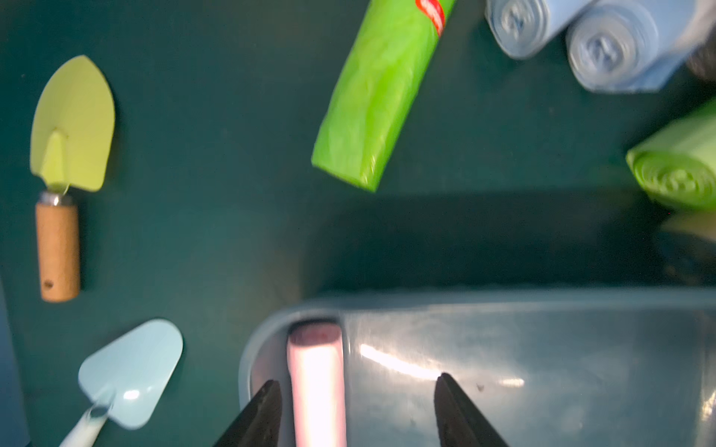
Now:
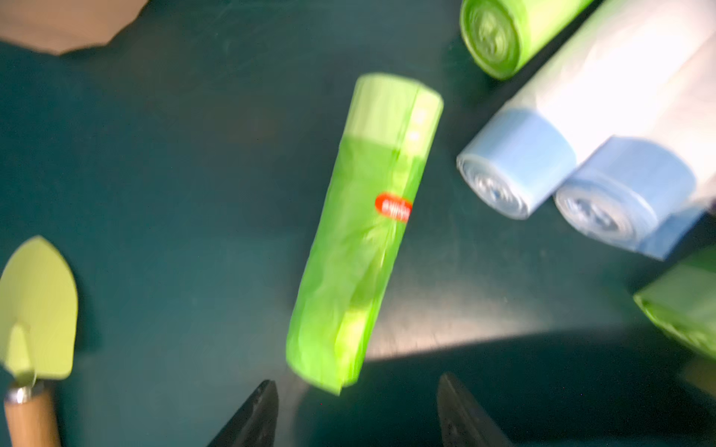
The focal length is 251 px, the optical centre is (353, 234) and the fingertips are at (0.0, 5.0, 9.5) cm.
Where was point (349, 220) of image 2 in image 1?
[389, 13]
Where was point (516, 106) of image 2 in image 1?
out of view
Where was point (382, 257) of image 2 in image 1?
[414, 52]
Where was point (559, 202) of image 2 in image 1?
[572, 50]
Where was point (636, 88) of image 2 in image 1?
out of view
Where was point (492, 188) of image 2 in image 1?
[516, 19]
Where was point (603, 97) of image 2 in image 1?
out of view
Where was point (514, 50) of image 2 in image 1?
out of view
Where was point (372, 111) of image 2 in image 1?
out of view
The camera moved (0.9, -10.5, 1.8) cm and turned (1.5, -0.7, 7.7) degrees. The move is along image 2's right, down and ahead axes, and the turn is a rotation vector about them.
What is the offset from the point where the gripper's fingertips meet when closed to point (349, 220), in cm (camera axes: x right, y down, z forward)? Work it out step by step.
Same point in image 1: (389, 13)
Lens distortion: small
Corrected for the turn = (389, 13) rotated by (-1.5, 0.7, -7.7) degrees = (362, 21)
Disparity in y = 21 - 220 = -199 px
Pixels from centre = 21 - 234 = -213 px
Depth = (focal length * move down - pixels from centre * move ahead) / disparity = (251 * (-10.5) - (-213) * 1.8) / (-199) = (-2635.5 - (-383.4)) / (-199) = -2252.1 / (-199) = 11.3 cm
Right of the camera = (x - centre x) * depth / focal length = (349 - 353) * 11.3 / 251 = -0.2 cm
Down from the camera = (y - centre y) * depth / focal length = (220 - 234) * 11.3 / 251 = -0.6 cm
From the fingertips = (right, down, depth) - fingertips = (-0.2, -0.6, 11.3) - (0.0, 5.0, 9.5) = (-0.2, -5.6, 1.8) cm
Between the fingers? no
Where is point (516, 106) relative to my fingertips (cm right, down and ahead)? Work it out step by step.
Same point in image 1: out of view, so can't triangulate
Depth ≈ 12.1 cm
Right of the camera ≈ 7.9 cm
Down from the camera ≈ -5.8 cm
From the fingertips = (right, down, depth) - fingertips = (7.9, -5.8, 12.1) - (0.0, 5.0, 9.5) = (7.9, -10.8, 2.6) cm
Between the fingers? no
